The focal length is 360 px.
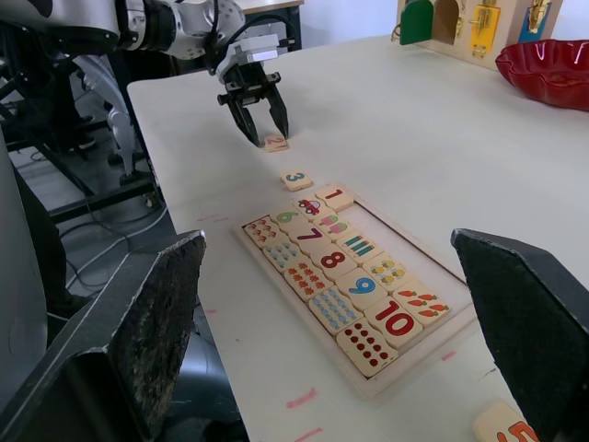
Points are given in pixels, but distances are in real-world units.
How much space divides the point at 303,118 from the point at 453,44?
387 mm

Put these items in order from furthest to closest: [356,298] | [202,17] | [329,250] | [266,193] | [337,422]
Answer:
[202,17], [266,193], [329,250], [356,298], [337,422]

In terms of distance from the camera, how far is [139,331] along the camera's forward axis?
0.209 feet

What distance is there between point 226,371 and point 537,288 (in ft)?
0.693

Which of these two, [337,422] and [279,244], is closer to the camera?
[337,422]

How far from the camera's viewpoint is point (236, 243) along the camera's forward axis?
1.092 ft

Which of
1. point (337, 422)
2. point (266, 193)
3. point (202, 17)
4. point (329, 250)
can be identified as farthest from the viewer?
point (202, 17)

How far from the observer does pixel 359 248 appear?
31.0 cm

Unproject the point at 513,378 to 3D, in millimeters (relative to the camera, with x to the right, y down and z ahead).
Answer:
(48, 34, 77)

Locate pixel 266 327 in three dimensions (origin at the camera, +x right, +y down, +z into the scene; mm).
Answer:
(-20, 78, 260)

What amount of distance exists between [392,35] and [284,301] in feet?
2.474

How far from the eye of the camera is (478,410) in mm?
204

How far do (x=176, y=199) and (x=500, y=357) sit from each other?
369mm

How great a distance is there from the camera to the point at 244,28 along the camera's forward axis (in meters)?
0.450

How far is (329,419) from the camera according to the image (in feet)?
0.681

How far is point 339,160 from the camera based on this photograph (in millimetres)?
433

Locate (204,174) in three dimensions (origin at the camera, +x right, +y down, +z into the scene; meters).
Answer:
(-0.109, -0.055, 0.435)

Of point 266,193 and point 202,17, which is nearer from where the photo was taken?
point 266,193

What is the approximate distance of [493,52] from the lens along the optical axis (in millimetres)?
618

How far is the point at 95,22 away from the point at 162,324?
1.295ft

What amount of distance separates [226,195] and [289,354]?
0.207 meters

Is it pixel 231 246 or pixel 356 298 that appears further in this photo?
pixel 231 246

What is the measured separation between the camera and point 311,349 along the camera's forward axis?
24.3 cm
